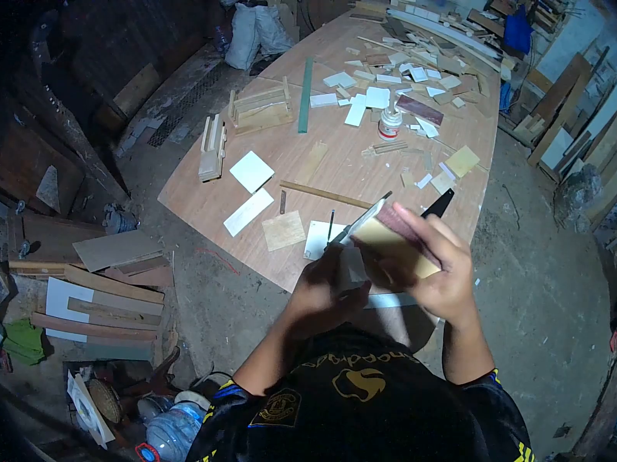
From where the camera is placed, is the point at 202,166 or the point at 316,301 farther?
the point at 202,166

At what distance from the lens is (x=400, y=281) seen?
0.740 ft

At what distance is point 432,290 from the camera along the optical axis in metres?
0.210

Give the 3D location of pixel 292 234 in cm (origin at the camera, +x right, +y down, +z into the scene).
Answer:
(-5.4, 1.3, 78.9)

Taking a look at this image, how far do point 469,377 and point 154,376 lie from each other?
1808 mm

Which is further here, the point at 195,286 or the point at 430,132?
the point at 195,286

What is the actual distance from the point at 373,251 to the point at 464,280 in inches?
3.95

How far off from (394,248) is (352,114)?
2.758ft

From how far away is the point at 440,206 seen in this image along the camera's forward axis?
750mm

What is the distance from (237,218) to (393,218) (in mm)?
705

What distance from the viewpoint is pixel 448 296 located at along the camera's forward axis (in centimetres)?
20.1

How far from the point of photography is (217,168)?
2.819ft

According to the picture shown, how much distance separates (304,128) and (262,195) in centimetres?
32.8

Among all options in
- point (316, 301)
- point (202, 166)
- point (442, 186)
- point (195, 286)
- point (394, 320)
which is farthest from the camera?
point (195, 286)

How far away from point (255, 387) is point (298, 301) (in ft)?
0.602

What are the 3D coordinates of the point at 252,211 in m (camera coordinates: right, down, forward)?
(-0.199, -0.069, 0.823)

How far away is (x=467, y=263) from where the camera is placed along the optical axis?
19.1cm

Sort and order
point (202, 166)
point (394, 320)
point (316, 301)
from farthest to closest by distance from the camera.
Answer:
point (202, 166) > point (394, 320) > point (316, 301)

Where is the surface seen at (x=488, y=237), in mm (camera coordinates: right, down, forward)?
(1362, 34, 1430)

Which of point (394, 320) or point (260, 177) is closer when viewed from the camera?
point (394, 320)

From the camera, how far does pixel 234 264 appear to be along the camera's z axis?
1572 mm

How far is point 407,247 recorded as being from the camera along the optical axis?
0.700ft

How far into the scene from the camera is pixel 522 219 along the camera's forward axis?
1.430m
